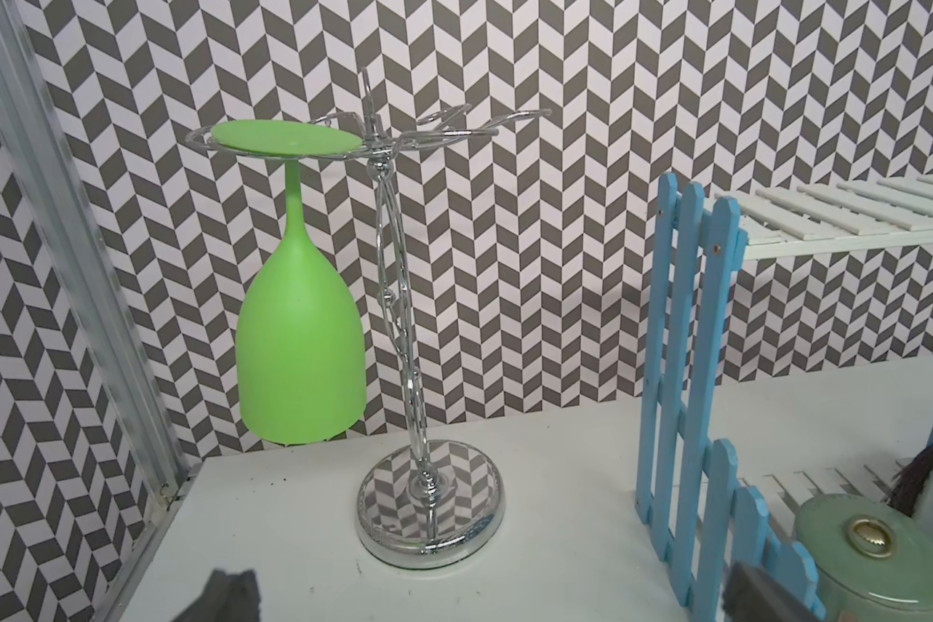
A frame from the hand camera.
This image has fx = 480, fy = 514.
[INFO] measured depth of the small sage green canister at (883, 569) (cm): 29.4
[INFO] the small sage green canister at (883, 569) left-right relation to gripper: right
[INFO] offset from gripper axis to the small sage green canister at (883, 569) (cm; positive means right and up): (24.9, -17.6)
